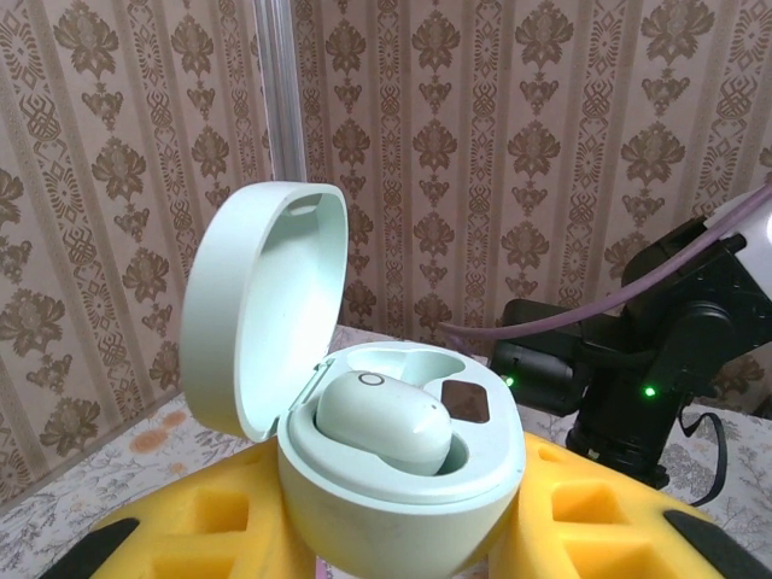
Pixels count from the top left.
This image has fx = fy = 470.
Prompt: Does the earbud seen at <374, 413> or the lid seen at <263, 292> sit farther from the camera?
Response: The lid.

